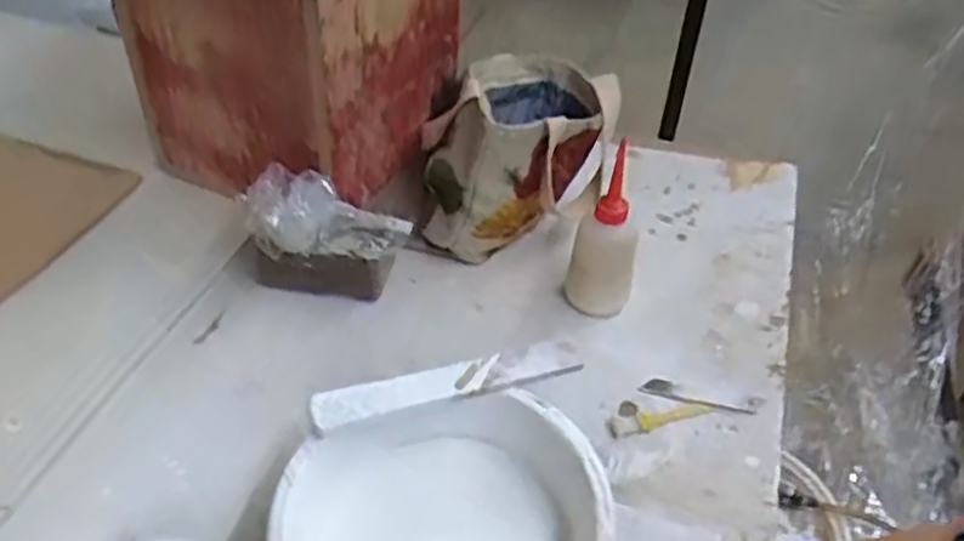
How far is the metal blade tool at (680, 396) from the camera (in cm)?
70.6
